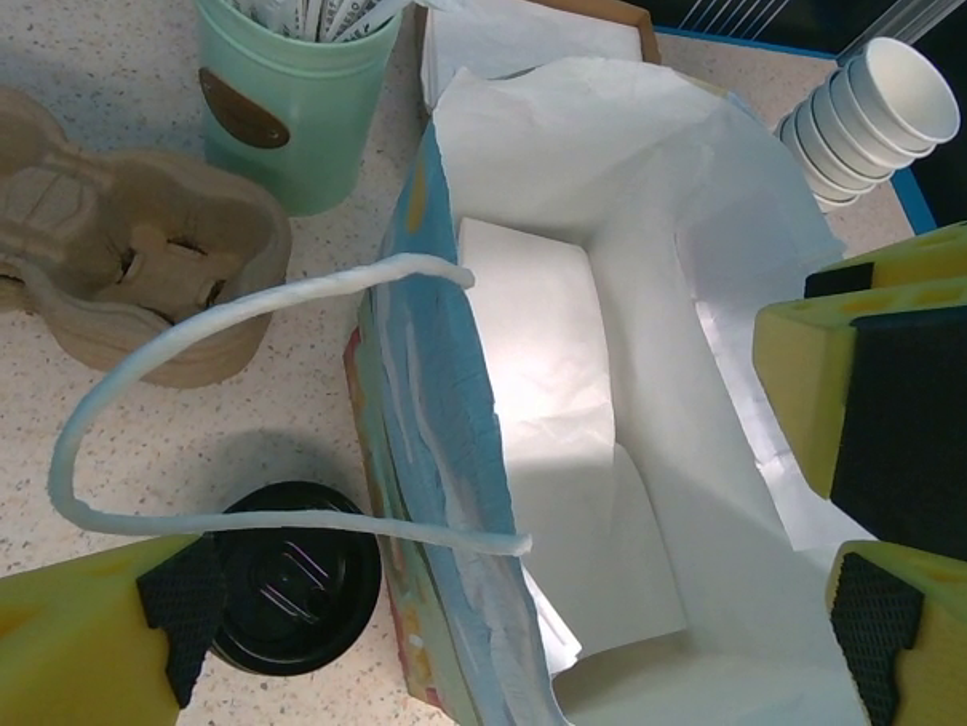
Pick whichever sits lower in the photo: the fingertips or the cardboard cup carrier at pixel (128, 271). the fingertips
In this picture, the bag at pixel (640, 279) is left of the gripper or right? right
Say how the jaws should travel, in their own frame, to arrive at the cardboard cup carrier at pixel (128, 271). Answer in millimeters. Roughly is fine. 208 to the left, 42 down, 236 forward
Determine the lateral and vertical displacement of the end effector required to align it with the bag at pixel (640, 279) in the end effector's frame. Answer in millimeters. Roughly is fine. 54 to the right, 31 down
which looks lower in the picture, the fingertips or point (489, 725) point (489, 725)
